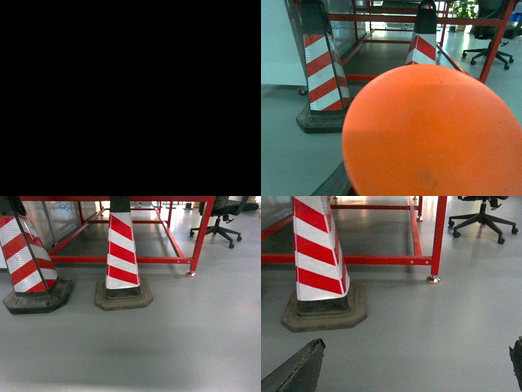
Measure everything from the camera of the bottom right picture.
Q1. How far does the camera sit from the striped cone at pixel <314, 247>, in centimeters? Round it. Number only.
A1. 91

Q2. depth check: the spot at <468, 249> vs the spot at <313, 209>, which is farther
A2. spot at <468, 249>

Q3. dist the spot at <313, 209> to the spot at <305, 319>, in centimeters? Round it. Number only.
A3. 45

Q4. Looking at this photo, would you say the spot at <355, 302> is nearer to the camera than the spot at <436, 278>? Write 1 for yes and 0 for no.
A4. 1

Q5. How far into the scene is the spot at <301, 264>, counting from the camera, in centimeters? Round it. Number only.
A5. 93

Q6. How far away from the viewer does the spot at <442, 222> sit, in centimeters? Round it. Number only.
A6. 115

